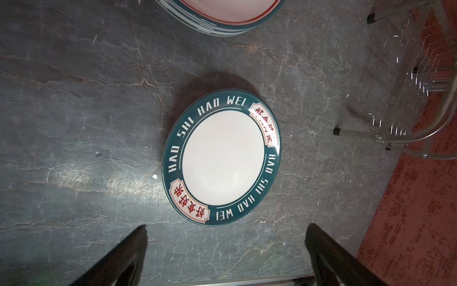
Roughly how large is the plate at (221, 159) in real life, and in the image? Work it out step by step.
Physical span ≈ 17.8 cm
Edges: (183, 216), (259, 98)
Span in pixels = √((259 − 183)² + (216 − 98)²) = 140 px
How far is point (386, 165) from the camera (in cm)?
55.2
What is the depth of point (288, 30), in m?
0.255
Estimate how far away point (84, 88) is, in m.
0.160
